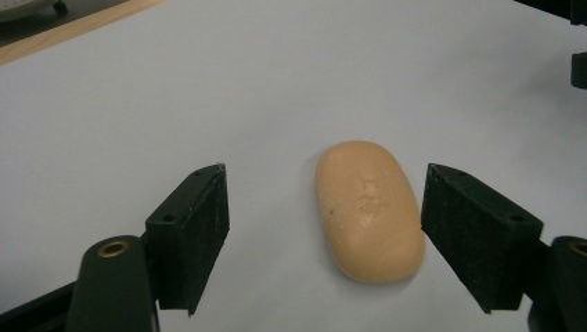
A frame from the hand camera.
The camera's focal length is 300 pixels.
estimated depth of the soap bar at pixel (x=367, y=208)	17cm.
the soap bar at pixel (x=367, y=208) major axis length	9cm.
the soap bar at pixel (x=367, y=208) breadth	6cm.
